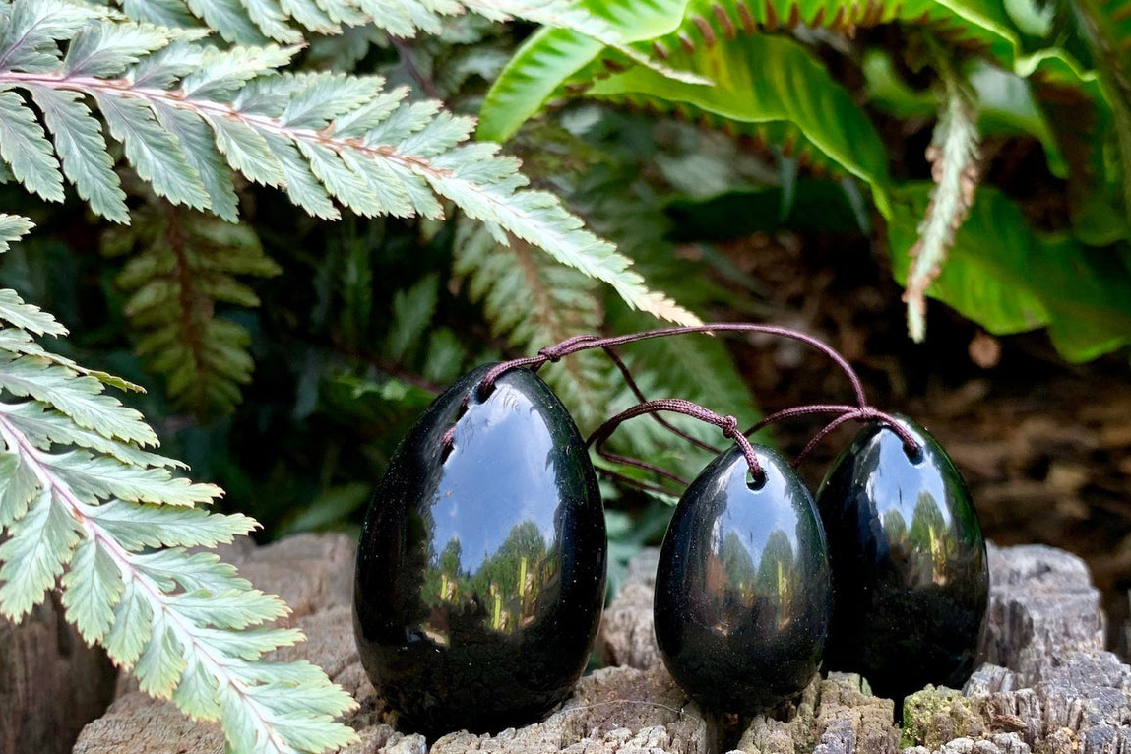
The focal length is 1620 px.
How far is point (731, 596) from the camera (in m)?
0.185
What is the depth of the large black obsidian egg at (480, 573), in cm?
18.4
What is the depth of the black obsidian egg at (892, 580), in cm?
19.9
